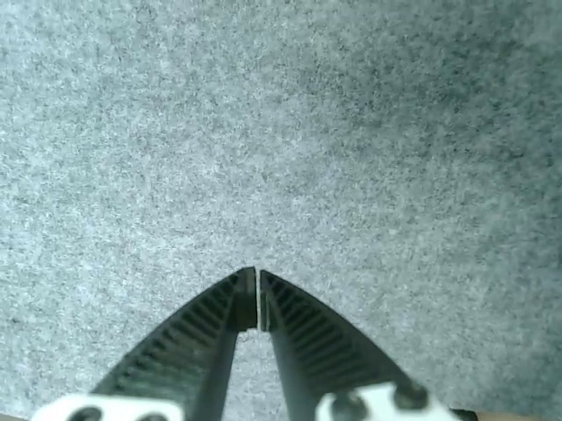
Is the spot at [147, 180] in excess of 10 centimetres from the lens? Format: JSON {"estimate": true}
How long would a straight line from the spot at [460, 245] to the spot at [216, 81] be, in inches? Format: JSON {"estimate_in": 6.1}
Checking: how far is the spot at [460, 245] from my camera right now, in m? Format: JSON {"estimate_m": 0.213}
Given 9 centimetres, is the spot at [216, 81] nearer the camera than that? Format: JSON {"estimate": false}
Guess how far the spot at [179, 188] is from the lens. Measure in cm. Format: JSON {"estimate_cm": 21.7}
